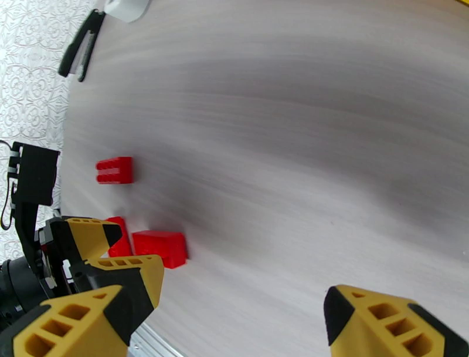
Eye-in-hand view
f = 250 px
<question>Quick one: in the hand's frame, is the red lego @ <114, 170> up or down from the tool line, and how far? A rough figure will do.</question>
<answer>Down by 28 millimeters.</answer>
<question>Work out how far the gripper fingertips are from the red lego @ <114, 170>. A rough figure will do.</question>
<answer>238 millimeters.</answer>
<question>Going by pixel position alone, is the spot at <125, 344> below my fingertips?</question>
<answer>Yes.</answer>
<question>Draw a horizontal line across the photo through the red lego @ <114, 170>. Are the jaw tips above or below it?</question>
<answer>Below.</answer>
